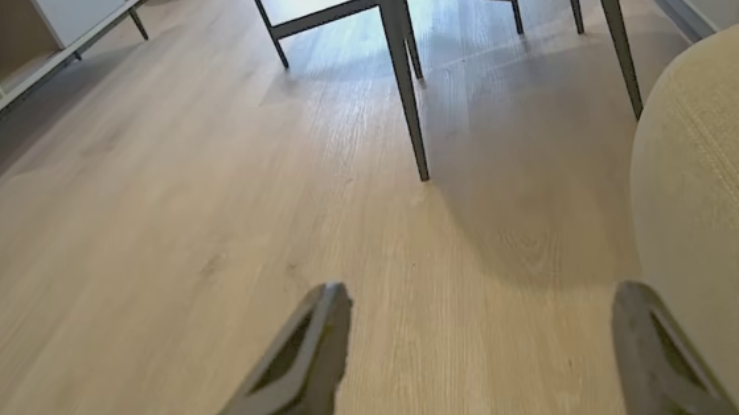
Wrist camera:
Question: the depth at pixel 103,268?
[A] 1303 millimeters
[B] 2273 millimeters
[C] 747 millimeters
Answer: [A]

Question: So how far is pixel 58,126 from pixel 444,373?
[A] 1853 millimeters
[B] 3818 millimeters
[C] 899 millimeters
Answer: [A]

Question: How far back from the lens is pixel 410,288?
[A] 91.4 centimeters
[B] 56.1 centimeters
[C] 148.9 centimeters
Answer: [A]

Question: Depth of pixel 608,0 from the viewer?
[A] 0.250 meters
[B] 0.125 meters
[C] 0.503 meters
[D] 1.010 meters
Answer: [D]

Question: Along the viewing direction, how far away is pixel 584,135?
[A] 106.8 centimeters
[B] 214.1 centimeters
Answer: [A]

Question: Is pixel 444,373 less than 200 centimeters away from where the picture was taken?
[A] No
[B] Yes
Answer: [B]

